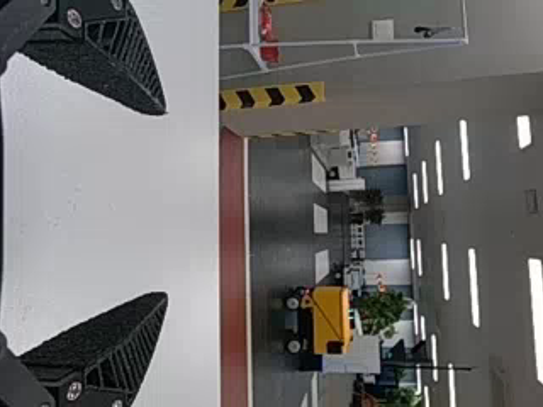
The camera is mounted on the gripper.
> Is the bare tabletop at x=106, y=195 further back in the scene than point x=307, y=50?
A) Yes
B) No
B) No
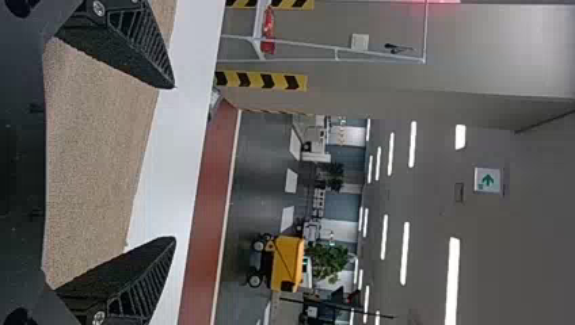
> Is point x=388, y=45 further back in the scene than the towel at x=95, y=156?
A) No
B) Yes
B) Yes
